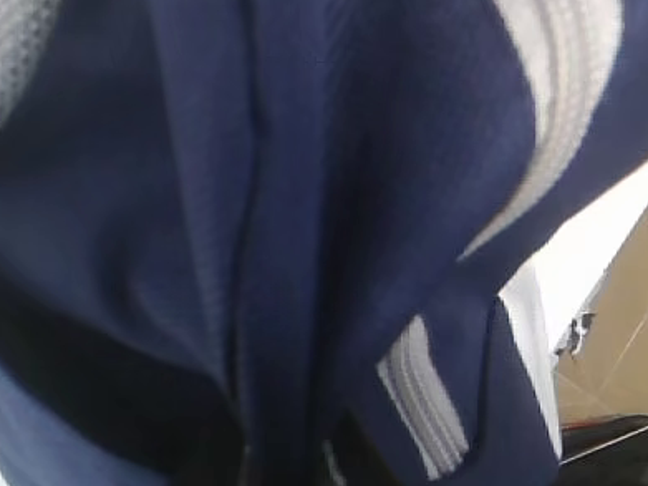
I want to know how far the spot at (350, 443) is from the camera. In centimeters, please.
9.7
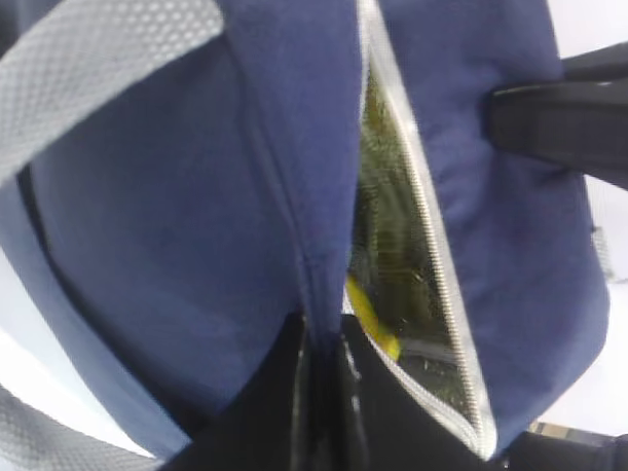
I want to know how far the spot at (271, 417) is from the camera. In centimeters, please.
7.6
